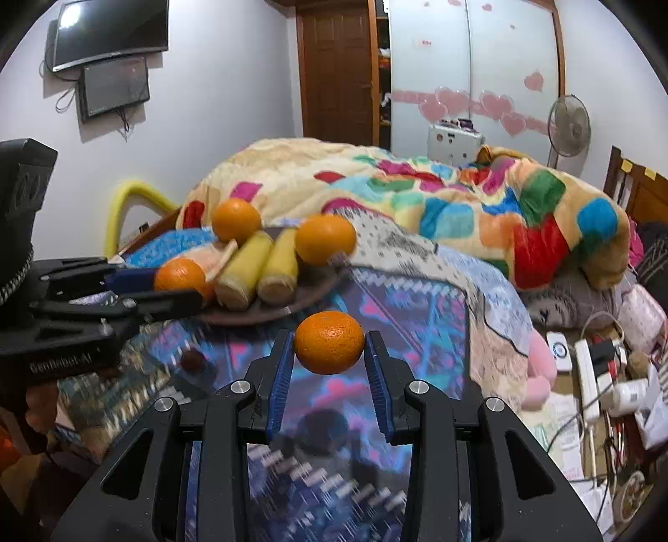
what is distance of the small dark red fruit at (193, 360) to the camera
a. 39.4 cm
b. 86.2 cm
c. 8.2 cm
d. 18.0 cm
d
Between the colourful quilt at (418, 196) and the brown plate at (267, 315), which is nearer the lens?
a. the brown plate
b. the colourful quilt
a
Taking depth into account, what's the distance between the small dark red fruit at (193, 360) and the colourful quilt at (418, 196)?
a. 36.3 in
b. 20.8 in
b
